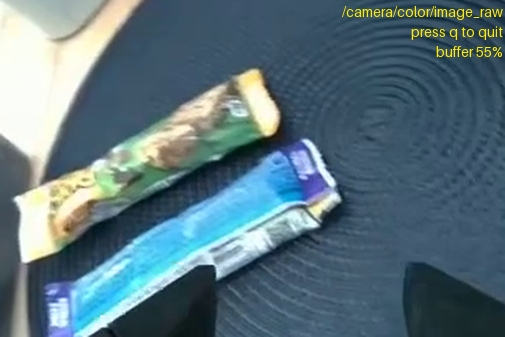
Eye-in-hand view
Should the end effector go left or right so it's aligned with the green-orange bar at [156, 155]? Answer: left
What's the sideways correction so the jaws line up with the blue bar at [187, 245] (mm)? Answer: 42 left
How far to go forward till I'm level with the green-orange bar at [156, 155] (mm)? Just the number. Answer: 125
